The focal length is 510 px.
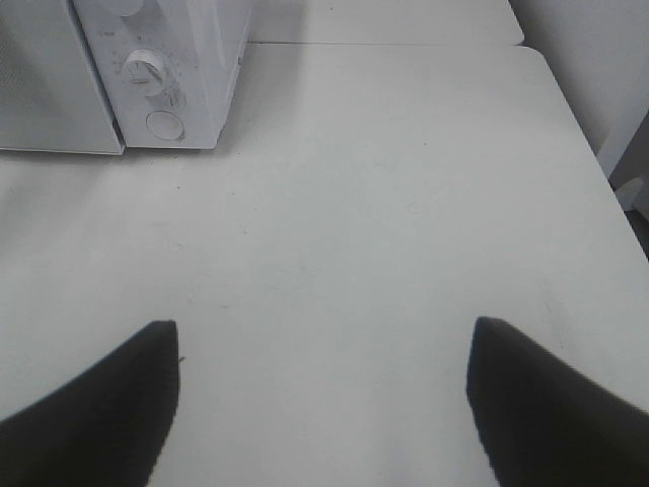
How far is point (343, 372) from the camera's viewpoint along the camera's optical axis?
0.376m

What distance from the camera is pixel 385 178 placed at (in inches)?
20.47

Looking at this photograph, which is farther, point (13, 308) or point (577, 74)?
point (577, 74)

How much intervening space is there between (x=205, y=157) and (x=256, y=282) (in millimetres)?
177

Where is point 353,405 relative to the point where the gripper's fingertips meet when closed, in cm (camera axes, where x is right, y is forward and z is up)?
(2.0, 23.9, -9.6)

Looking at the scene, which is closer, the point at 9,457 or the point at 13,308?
the point at 9,457

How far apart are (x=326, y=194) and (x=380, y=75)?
0.227 m

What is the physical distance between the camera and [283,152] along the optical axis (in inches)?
21.54

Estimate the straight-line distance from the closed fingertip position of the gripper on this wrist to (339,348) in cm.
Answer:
27.6

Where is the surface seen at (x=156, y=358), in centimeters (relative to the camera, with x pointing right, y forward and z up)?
(-3.4, 10.3, -2.7)

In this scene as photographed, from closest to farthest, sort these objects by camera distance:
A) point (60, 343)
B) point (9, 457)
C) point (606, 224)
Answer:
1. point (9, 457)
2. point (60, 343)
3. point (606, 224)

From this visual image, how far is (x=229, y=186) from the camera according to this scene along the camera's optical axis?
51.3cm

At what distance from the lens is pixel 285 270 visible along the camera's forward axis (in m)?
0.440

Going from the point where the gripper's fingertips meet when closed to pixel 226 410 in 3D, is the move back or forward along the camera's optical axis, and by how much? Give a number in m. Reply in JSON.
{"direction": "forward", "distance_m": 0.238}

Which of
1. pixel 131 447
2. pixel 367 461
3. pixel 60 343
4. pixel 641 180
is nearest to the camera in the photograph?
pixel 131 447

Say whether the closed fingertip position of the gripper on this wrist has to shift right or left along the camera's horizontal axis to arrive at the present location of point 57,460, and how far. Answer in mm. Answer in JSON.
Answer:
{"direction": "left", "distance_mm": 35}

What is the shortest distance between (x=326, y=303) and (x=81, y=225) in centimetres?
24.4

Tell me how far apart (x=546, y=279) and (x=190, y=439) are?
0.310 m

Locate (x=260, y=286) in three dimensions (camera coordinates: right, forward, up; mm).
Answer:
(-54, 429, -53)

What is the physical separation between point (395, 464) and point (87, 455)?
29.6cm

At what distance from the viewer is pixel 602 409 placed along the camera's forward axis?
80mm

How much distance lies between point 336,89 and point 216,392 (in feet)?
1.307

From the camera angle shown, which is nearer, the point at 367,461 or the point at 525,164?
the point at 367,461

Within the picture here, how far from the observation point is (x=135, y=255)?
0.454 metres

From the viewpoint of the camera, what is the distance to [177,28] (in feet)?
1.398

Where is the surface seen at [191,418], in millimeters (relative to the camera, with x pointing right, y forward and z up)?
(-93, 355, -135)

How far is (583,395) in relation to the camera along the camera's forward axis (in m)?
0.084
